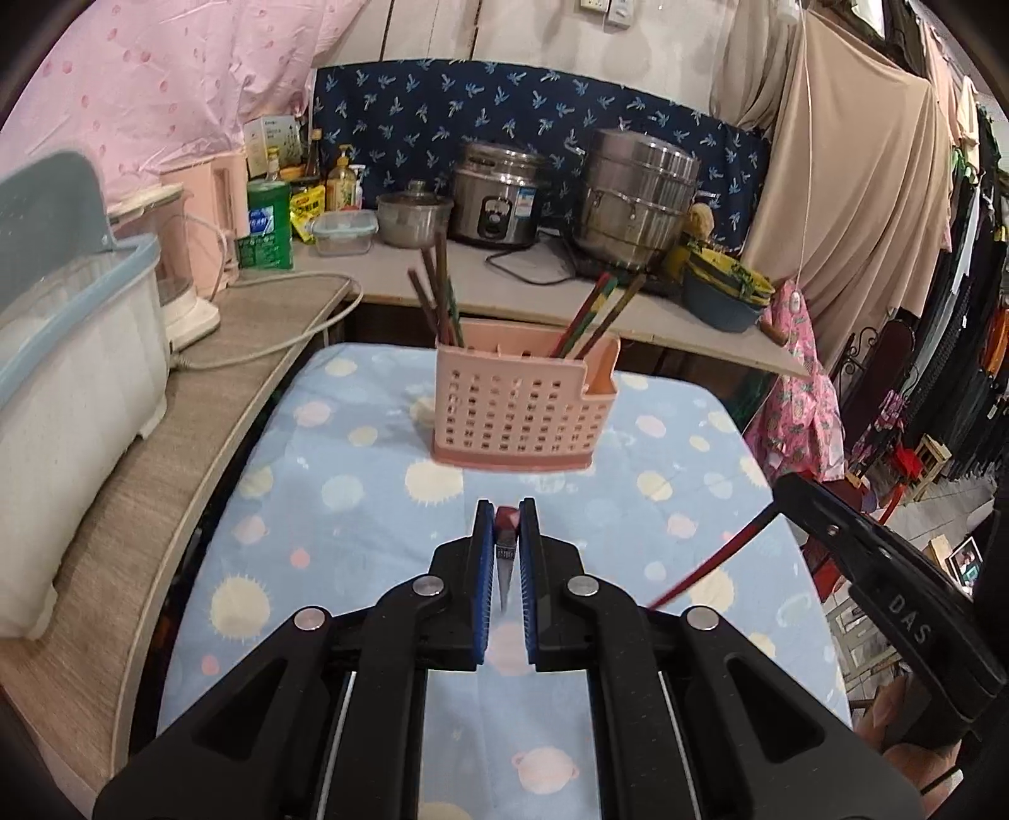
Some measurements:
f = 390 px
Question: Find the true width of the pink perforated utensil holder. Use a full sentence.
Answer: From the image, the width of the pink perforated utensil holder is estimated at 176 mm.

Question: Please estimate how far the plastic bin at 341,231 lies from the pink perforated utensil holder at 509,408. Use a full sentence.
Answer: Between the plastic bin at 341,231 and the pink perforated utensil holder at 509,408, the distance is 603 mm.

Question: Report the depth value at the pink perforated utensil holder. Use a full sentence.
Answer: From the lens, the pink perforated utensil holder is about 373 mm away.

